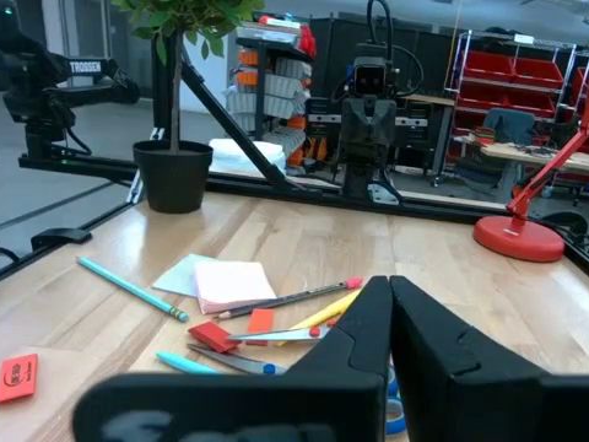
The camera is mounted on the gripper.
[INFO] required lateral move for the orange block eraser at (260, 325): Left.
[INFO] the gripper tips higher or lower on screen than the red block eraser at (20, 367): Higher.
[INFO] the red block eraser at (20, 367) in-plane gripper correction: 0.254 m to the left and 0.147 m down.
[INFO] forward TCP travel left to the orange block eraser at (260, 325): 0.224 m.
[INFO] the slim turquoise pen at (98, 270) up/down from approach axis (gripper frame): 0.145 m down.
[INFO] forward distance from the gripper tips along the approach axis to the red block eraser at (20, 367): 0.139 m.
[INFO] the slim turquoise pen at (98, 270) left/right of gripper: Left.
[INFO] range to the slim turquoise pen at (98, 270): 0.432 m.
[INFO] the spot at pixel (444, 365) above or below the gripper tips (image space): Below.
